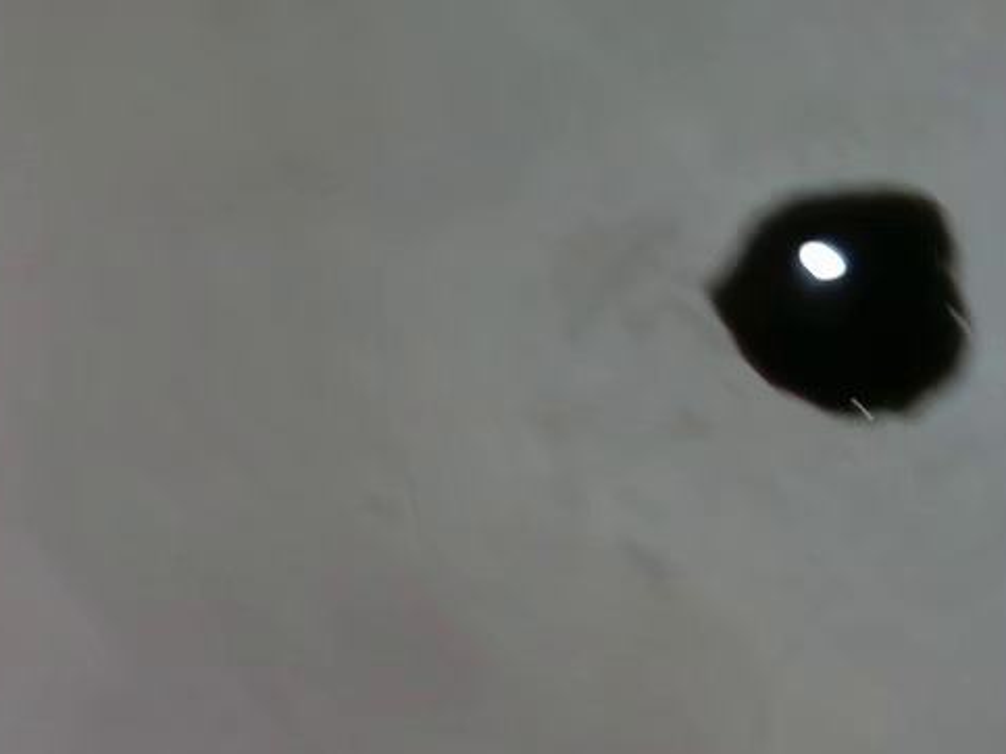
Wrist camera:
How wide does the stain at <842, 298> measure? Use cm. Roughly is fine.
roughly 5cm
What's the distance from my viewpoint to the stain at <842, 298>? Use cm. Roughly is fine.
roughly 24cm
